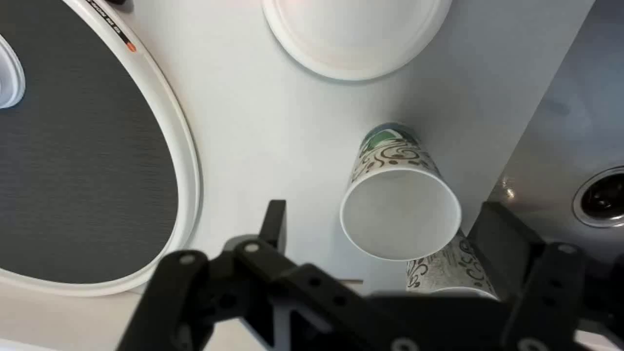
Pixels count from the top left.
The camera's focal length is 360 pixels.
- Camera-to-plate-side paper cup near (400, 192) range?
(A) 15.8 cm
(B) 34.3 cm
- (B)
- Which is the more faraway one, the tabletop near (253, 146) or point (449, 71)?
(A) point (449, 71)
(B) the tabletop near (253, 146)
- (B)
- which is nearer, point (15, 191) or point (123, 315)
(A) point (123, 315)
(B) point (15, 191)
- (B)
- Which is the more faraway one, point (342, 36) or point (184, 231)?
(A) point (342, 36)
(B) point (184, 231)
- (B)
- Could you check if point (40, 23) is closer to the camera than 15 cm?
(A) Yes
(B) No
- (B)
